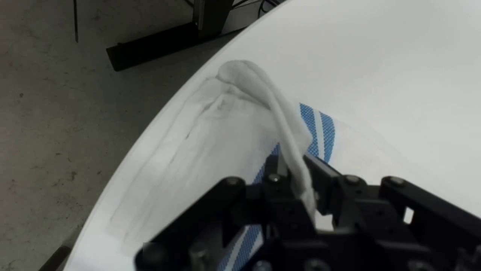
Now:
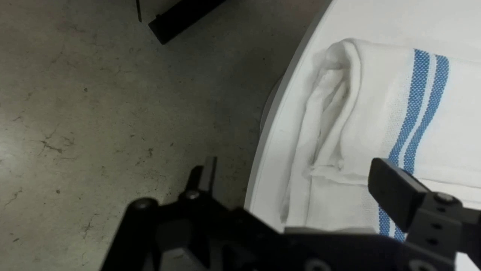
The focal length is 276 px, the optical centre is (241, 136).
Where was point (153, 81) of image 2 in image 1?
[97, 103]
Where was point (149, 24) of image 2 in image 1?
[107, 49]
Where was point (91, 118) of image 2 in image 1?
[17, 125]
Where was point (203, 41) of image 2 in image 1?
[160, 78]
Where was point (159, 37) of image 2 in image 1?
[113, 63]
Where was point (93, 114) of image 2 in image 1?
[20, 121]
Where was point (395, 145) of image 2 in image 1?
hidden
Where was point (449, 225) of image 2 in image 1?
on the gripper
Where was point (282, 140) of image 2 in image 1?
[122, 192]
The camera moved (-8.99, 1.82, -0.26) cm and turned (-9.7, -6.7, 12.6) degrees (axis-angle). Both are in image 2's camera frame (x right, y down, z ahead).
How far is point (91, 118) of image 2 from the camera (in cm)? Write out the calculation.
In image 1: (17, 125)
Lens distortion: small
With the camera's turn undone = (17, 125) rotated by (9.7, 6.7, -12.6) degrees = (63, 123)
Disparity in x = 63 - 91 = -28 px
Pixels from centre = 63 - 241 = -178 px
Depth = (focal length · move right - pixels from centre · move ahead) / disparity = (276 · (-8.99) - (-178) · (-0.26)) / (-28) = (-2481.24 - 46.28) / (-28) = -2527.52 / (-28) = 90.3 cm
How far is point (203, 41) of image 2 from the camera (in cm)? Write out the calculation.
In image 1: (160, 78)
Lens distortion: small
With the camera's turn undone = (160, 78) rotated by (9.7, 6.7, -12.6) degrees = (175, 46)
Disparity in x = 175 - 203 = -28 px
Pixels from centre = 175 - 241 = -66 px
Depth = (focal length · move right - pixels from centre · move ahead) / disparity = (276 · (-8.99) - (-66) · (-0.26)) / (-28) = (-2481.24 - 17.16) / (-28) = -2498.4 / (-28) = 89.2 cm
